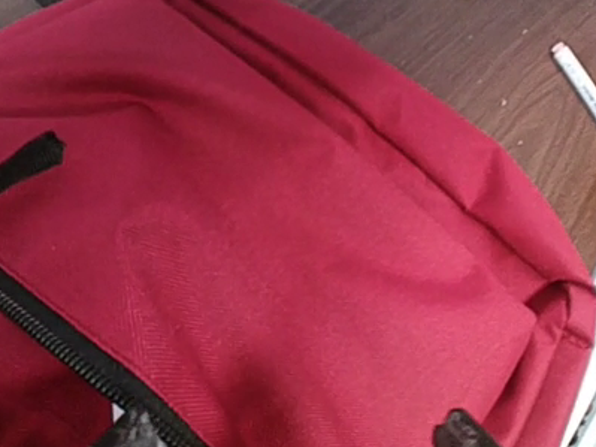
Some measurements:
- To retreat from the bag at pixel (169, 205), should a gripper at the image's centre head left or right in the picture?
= right
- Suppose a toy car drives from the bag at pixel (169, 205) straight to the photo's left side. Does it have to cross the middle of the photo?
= no
